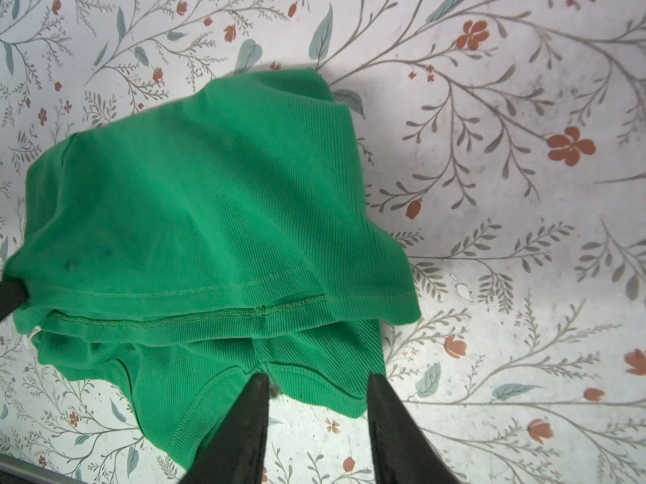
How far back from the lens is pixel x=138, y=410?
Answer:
approx. 229 mm
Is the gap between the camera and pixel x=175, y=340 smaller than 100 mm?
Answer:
no
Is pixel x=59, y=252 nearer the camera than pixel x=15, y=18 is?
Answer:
yes
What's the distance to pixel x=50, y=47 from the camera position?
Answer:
approx. 274 mm
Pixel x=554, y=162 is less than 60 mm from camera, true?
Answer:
no
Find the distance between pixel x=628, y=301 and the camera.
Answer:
approx. 135 mm
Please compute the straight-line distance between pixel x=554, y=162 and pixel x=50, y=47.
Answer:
approx. 453 mm
